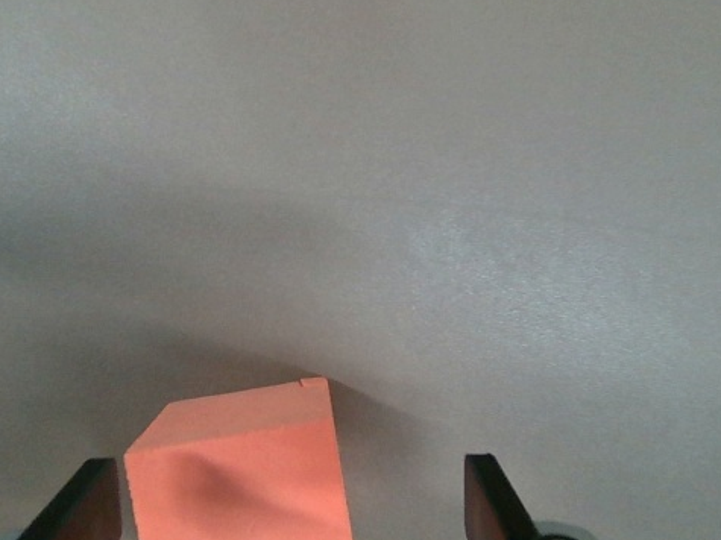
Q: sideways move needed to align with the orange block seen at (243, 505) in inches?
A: Left: 0.6 inches
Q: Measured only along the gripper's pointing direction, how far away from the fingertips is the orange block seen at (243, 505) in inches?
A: Approximately 0.4 inches
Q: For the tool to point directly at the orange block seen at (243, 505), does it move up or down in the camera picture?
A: Down
